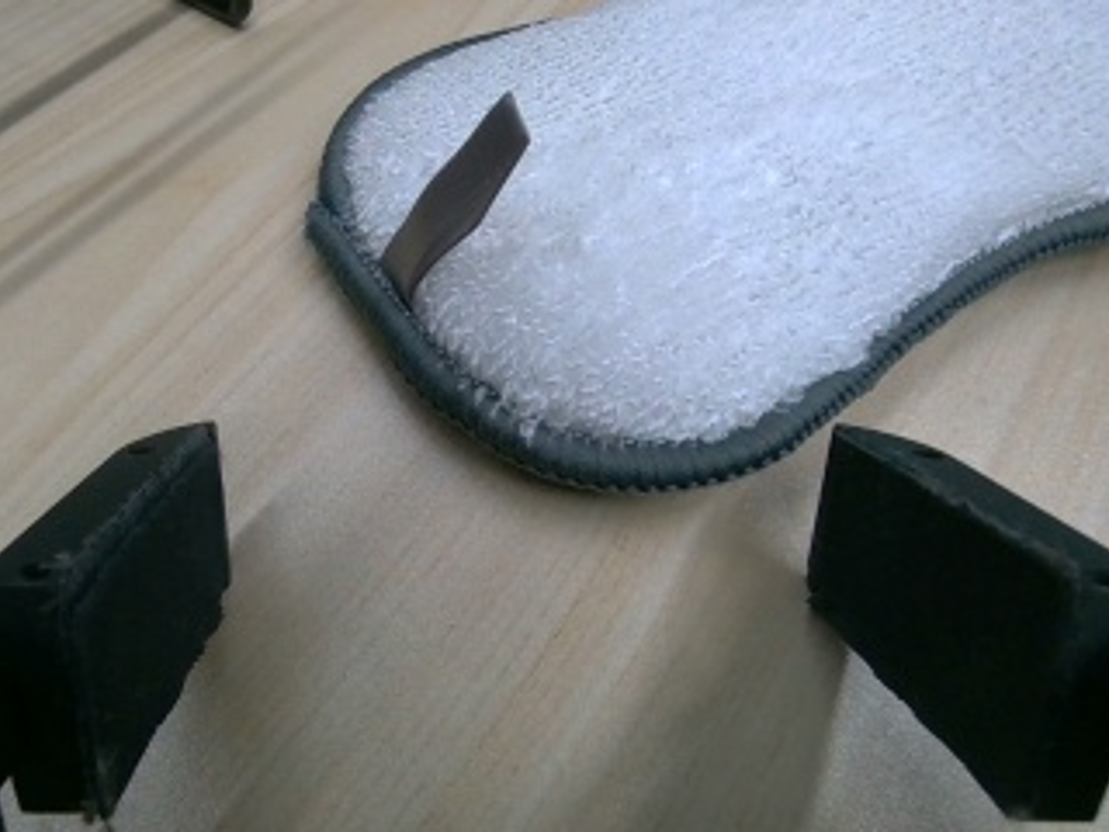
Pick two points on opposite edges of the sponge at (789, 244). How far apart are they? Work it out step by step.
Physical size ≈ 12.4 cm
Edges: (317, 244), (1086, 244)
Size in pixels = 1086 − 317 = 769 px
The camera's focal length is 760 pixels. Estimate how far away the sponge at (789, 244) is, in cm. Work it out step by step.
Depth = focal length × physical size / size in pixels = 760 × 12.4 / 769 = 12.3 cm
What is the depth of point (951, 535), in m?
0.070
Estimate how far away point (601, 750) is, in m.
0.094
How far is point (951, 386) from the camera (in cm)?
11.9
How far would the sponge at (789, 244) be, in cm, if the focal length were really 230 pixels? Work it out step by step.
Depth = focal length × physical size / size in pixels = 230 × 12.4 / 769 = 3.7 cm
